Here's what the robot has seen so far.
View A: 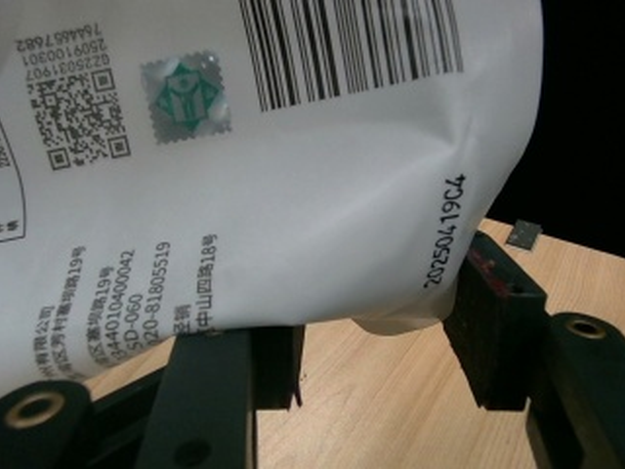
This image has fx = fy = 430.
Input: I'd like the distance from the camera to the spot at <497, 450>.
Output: about 0.194m
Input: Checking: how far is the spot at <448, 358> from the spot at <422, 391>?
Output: about 0.030m
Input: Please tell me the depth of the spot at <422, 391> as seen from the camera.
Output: about 0.222m
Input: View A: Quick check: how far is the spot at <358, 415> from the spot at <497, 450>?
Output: about 0.067m
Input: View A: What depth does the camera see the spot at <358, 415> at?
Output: about 0.211m
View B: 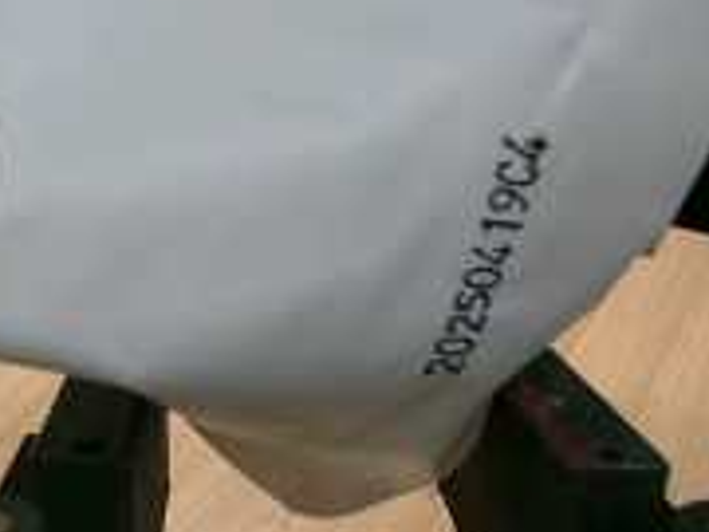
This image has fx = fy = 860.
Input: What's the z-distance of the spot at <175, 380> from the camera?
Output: about 0.066m
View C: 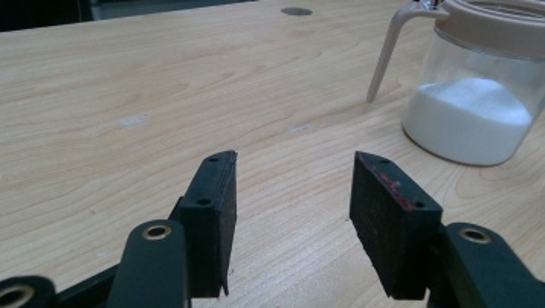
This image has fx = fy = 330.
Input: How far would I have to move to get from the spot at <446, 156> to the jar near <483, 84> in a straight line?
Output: about 0.053m
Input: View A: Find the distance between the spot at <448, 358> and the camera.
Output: about 0.241m
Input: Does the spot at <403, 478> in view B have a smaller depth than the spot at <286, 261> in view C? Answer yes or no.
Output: yes
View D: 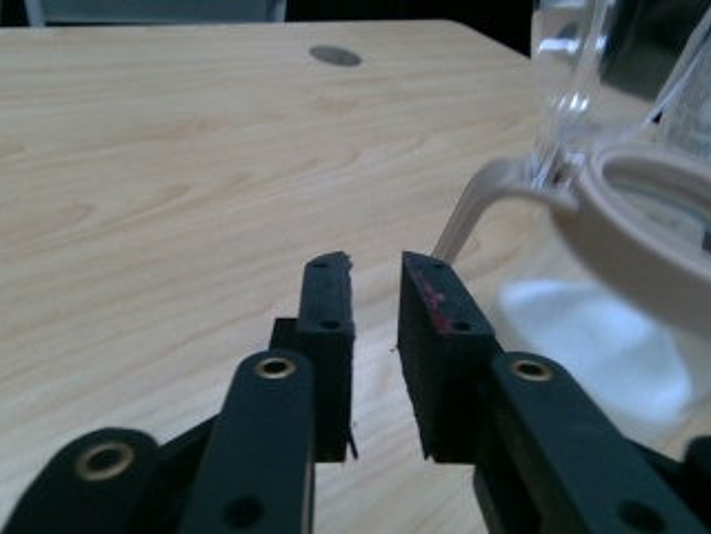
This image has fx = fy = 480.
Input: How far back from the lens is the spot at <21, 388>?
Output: about 0.156m
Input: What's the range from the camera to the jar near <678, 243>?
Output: about 0.130m
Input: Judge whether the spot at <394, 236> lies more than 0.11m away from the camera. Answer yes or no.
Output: yes
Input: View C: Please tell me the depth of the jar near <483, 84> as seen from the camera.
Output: about 0.199m
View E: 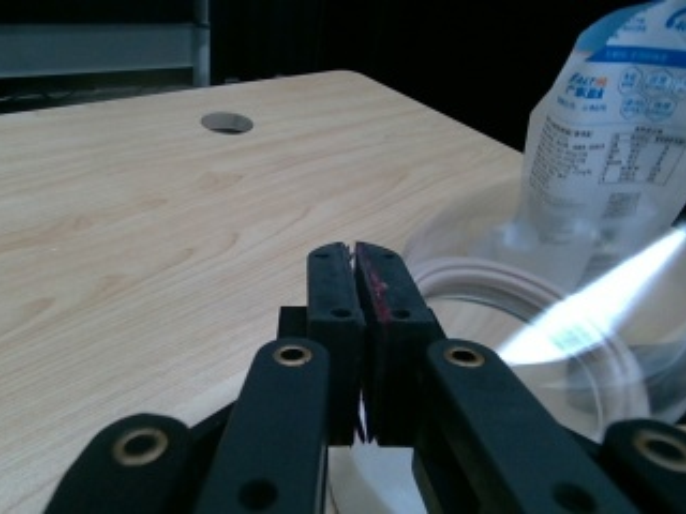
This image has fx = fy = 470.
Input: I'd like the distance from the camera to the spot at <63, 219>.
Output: about 0.282m
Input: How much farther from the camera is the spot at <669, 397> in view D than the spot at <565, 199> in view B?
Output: 0.089m
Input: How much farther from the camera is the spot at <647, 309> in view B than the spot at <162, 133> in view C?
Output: 0.083m
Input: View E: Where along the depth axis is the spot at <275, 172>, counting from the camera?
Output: about 0.378m
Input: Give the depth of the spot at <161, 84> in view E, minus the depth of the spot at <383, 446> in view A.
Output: 1.396m
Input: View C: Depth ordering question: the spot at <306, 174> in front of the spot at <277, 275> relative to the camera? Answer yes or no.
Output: no
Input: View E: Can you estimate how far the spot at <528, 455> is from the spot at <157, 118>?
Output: about 0.432m
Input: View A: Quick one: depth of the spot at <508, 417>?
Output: about 0.208m
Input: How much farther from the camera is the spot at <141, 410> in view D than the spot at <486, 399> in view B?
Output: 0.074m
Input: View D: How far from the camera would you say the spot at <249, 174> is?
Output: about 0.275m
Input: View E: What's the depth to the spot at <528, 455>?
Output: about 0.053m
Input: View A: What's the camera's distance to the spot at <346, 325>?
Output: about 0.265m
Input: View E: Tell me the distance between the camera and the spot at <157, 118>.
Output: about 0.412m
